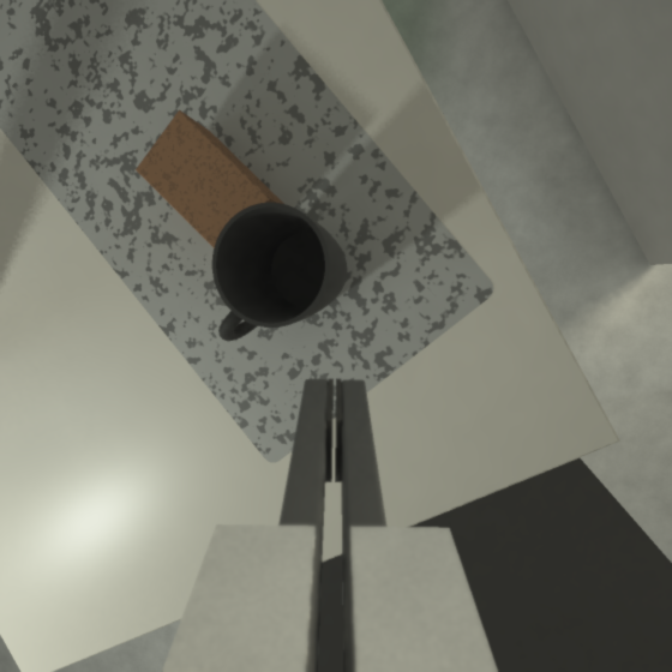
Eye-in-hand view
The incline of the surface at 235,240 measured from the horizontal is 88°.
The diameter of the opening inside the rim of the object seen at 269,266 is 0.072 m.
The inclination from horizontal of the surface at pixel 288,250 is 0°.
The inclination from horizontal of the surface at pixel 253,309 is 88°.
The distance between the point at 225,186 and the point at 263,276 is 0.073 m.
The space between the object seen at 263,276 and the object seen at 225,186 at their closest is 0.007 m.
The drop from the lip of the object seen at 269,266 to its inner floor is 0.089 m.
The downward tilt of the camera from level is 76°.
